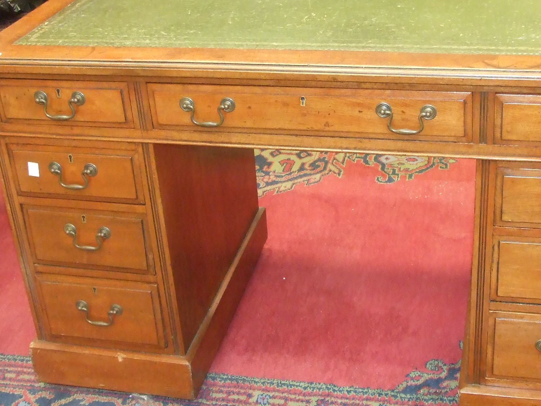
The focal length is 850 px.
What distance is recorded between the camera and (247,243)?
2646 mm

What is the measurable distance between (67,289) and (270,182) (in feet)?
4.06

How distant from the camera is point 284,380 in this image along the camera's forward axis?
227 centimetres

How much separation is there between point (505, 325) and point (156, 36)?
1.02m

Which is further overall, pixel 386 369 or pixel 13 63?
pixel 386 369

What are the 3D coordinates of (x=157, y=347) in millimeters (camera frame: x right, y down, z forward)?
(-287, 367, 2189)

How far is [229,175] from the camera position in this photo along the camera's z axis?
8.17 feet

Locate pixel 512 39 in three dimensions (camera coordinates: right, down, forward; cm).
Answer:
(50, -34, 174)

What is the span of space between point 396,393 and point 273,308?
1.69 feet

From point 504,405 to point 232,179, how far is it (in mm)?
1014

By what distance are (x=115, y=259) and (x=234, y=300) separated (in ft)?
1.75

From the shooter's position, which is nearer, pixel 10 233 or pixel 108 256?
pixel 108 256

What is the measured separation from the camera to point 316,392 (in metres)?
2.22

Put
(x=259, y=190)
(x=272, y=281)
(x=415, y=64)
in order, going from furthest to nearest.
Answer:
(x=259, y=190) > (x=272, y=281) > (x=415, y=64)

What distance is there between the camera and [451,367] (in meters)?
2.26

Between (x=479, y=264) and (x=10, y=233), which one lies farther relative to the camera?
(x=10, y=233)

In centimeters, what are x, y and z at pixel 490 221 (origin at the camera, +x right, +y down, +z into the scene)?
(47, 4, 180)

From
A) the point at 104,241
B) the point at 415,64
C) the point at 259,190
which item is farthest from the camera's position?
the point at 259,190

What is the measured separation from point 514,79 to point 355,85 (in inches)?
12.4

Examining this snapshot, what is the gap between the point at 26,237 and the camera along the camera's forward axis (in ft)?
7.00

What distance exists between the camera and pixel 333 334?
2.43 m

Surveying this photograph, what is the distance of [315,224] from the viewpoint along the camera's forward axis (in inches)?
116

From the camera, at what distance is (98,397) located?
226 centimetres
